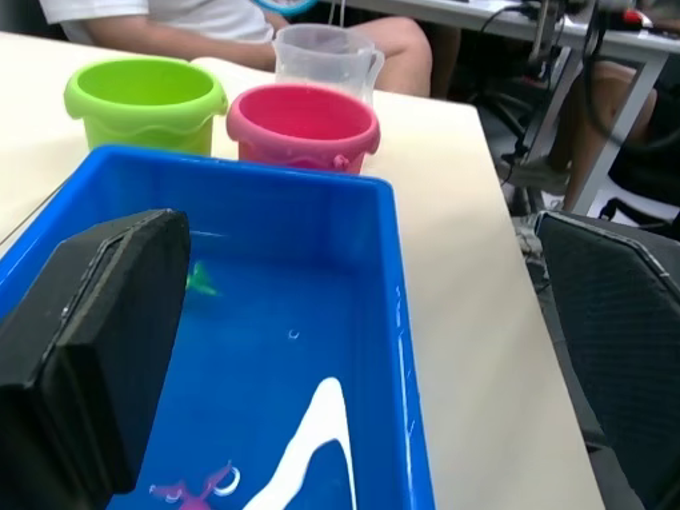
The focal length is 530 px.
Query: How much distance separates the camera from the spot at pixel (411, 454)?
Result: I'd say 17.9 cm.
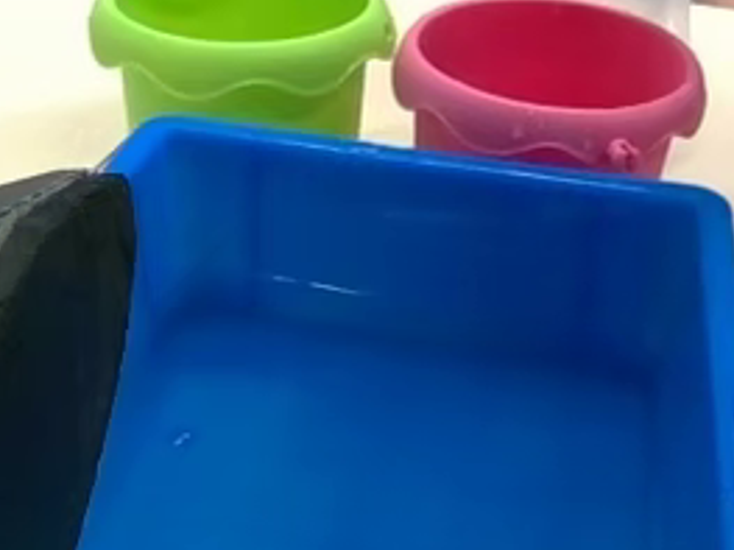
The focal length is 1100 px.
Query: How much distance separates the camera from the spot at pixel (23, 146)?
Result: I'd say 49.1 cm.
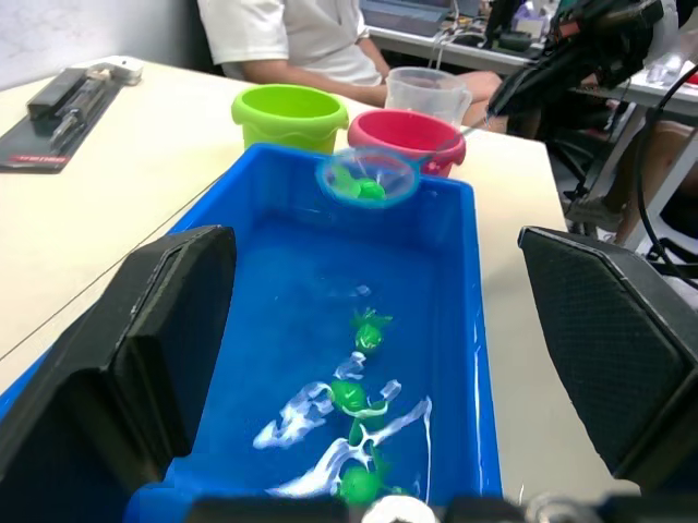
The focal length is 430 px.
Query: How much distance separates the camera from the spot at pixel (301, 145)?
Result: I'd say 38.7 cm.
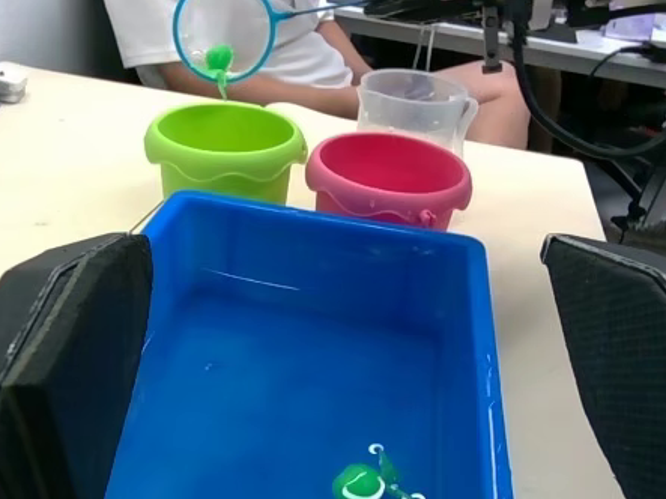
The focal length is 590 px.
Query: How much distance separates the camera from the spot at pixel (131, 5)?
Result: I'd say 84.2 cm.
